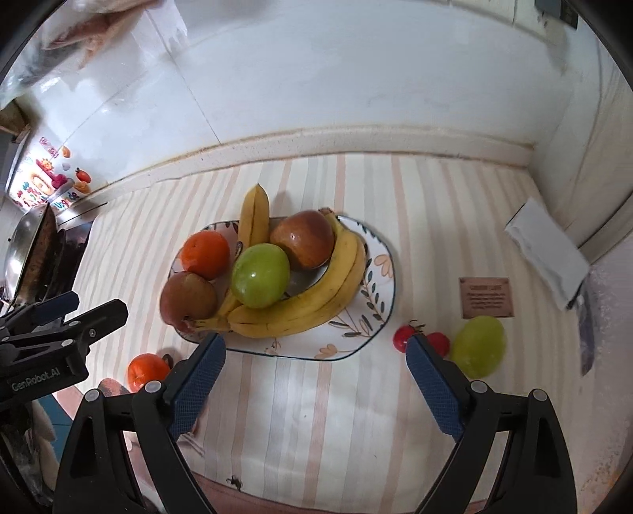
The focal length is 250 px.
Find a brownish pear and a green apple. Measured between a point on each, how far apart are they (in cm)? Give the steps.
Brownish pear: at (302, 239), depth ≈ 22.4 cm
Green apple: at (259, 275), depth ≈ 20.1 cm
Difference across the image ≈ 4.8 cm
Depth difference = 22.4 - 20.1 = 2.3 cm
Distance = √(difference across the image² + depth difference²) = √(4.8² + 2.3²) = 5.3 cm
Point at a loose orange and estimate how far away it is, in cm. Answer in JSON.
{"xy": [147, 371], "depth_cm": 21.7}
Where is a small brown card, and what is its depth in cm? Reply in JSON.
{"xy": [485, 297], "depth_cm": 23.1}
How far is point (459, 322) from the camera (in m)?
0.227
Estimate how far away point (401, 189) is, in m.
0.310
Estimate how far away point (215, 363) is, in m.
0.101
